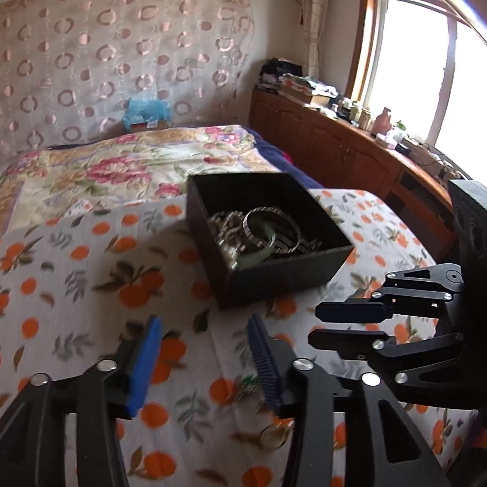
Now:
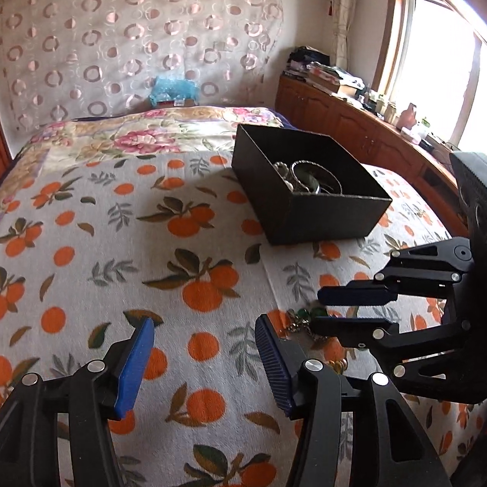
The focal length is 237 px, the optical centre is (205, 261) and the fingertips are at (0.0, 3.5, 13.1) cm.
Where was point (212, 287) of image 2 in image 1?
[160, 359]
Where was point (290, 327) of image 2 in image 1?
[236, 394]
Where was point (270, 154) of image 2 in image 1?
[223, 204]
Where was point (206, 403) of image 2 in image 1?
[160, 462]
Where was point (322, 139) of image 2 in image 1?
[280, 177]
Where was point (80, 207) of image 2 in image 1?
[40, 274]
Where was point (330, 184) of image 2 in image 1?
[289, 228]
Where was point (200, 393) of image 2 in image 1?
[154, 454]
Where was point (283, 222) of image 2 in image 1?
[223, 294]
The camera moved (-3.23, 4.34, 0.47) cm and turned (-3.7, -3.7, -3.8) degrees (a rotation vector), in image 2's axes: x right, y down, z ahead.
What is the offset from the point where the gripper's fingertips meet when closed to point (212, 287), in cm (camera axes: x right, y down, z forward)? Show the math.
Match in image 1: (160, 359)
Lens distortion: too large to triangulate
Depth: about 16.7 cm
Right of the camera = (x - centre x) * depth / focal length = (212 - 205) * 16.7 / 237 = 0.5 cm
Down from the camera = (y - centre y) * depth / focal length = (287 - 261) * 16.7 / 237 = 1.8 cm
Offset = (right, down, depth) - fingertips = (0.5, 1.8, 16.7) - (0.0, 3.5, 13.1) = (0.5, -1.7, 3.6) cm
Between the fingers? no
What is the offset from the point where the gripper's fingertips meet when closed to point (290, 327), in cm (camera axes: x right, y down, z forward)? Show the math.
Match in image 1: (236, 394)
Lens distortion: too large to triangulate
Depth: about 15.3 cm
Right of the camera: about 5.9 cm
Down from the camera: about 4.6 cm
Offset = (right, down, depth) - fingertips = (5.9, 4.6, 15.3) - (0.0, 3.5, 13.1) = (5.9, 1.1, 2.2) cm
Between the fingers? no
